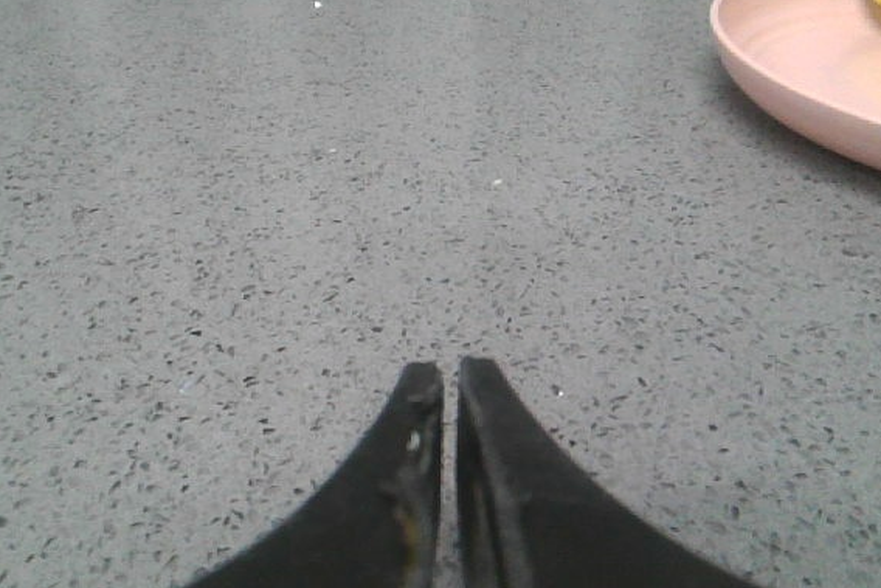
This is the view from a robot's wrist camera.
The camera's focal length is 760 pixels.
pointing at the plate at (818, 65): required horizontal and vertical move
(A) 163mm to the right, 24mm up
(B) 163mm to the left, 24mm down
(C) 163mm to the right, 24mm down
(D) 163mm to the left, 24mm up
A
